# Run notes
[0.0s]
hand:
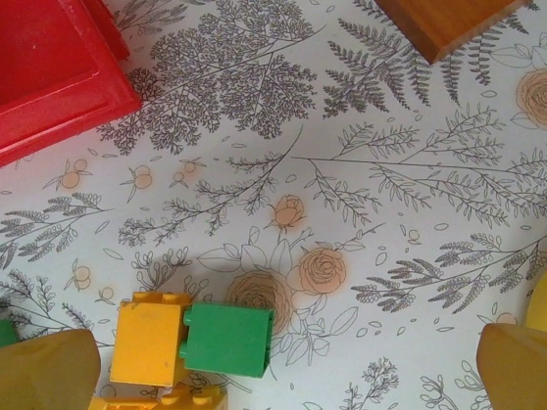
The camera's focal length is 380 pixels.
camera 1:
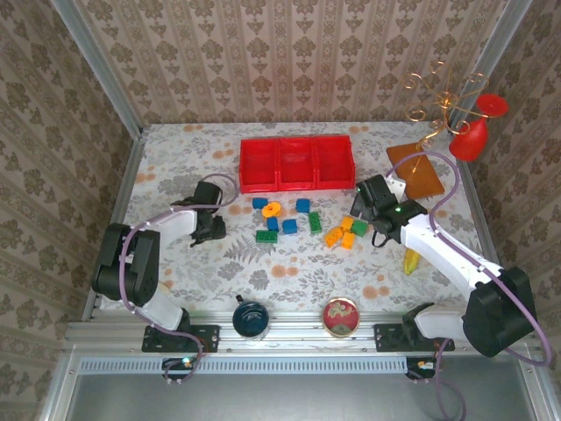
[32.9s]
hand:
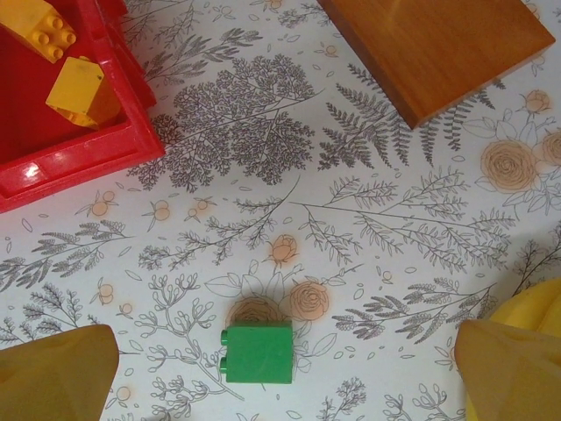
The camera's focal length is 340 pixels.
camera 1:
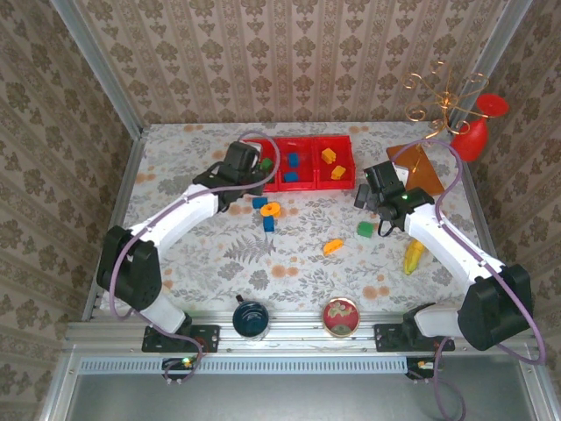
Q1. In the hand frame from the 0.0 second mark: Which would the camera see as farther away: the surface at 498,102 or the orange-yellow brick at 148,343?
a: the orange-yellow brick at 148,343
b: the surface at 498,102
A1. b

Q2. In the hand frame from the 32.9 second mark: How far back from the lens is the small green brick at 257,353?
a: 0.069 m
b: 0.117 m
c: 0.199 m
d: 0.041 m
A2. c

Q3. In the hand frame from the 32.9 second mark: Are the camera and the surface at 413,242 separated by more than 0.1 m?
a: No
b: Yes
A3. b

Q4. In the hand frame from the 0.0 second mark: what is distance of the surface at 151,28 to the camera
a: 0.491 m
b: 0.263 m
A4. b

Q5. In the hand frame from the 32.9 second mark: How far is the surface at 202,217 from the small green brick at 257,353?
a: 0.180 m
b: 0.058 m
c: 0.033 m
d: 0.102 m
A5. d

